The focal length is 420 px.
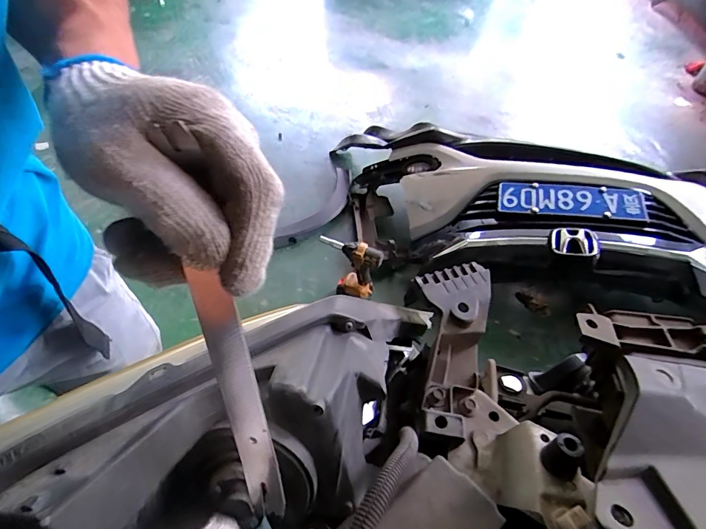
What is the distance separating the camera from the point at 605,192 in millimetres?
1327

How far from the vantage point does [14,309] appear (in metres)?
0.41

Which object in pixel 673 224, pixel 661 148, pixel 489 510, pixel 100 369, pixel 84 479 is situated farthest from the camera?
pixel 661 148

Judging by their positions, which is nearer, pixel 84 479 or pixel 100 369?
pixel 84 479

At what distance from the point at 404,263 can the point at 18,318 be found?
127.1 centimetres

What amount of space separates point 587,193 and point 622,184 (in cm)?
15.8

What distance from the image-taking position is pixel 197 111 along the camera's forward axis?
0.18 meters

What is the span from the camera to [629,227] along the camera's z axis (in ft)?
4.39

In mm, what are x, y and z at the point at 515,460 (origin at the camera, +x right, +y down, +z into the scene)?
(123, 148, 315)

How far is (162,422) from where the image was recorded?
237 mm

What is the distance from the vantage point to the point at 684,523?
9.29 inches

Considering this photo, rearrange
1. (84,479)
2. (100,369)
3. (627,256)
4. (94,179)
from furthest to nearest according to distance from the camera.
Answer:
(627,256) > (100,369) > (84,479) > (94,179)

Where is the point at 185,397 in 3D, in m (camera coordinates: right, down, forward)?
(-0.101, 0.080, 0.252)

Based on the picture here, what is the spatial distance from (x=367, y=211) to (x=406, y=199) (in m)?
0.16

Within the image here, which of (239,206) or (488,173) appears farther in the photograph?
(488,173)

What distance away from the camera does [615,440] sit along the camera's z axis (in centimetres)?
26.0

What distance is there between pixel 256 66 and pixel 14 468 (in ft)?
8.33

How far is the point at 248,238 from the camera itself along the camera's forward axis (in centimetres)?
18.5

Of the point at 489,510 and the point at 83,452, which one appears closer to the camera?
the point at 83,452

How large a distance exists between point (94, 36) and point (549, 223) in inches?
54.94

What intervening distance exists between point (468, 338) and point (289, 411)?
19.4 cm

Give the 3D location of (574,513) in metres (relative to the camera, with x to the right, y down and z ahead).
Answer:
(0.138, 0.155, 0.260)

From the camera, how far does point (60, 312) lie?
0.46m
